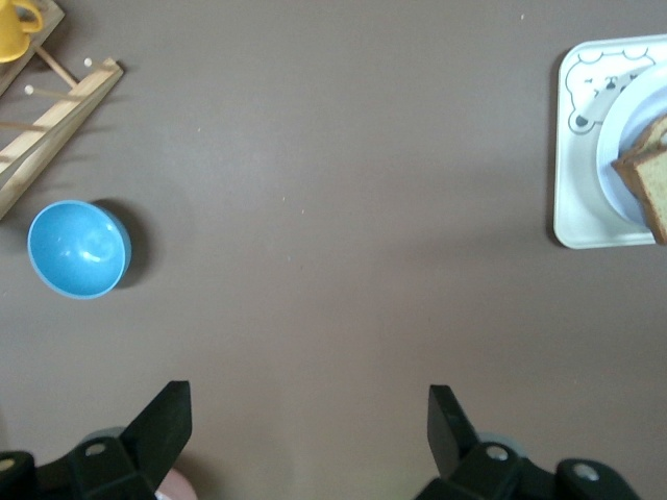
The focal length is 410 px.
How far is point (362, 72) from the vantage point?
53.5cm

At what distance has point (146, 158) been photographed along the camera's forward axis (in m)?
0.568

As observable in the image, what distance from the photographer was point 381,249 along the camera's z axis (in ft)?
1.912

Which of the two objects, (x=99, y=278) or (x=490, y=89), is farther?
(x=99, y=278)

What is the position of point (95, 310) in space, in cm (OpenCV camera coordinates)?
(-37.2, 8.7, 61.7)

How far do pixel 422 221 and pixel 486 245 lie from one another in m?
0.098

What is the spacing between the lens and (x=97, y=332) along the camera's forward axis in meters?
0.625

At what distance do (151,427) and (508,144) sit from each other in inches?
21.84

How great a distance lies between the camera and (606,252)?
0.574 metres

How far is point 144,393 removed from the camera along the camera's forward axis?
64.3cm

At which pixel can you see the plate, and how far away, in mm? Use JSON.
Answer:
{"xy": [614, 134], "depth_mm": 538}

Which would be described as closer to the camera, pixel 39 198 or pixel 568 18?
pixel 568 18

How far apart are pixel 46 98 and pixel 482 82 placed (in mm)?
598

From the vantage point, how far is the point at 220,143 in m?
0.560

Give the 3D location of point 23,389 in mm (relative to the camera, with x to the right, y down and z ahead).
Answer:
(-508, 218, 649)

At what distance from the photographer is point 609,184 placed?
1.735 feet

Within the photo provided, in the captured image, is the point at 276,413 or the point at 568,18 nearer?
the point at 568,18

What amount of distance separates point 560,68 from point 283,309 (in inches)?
19.69
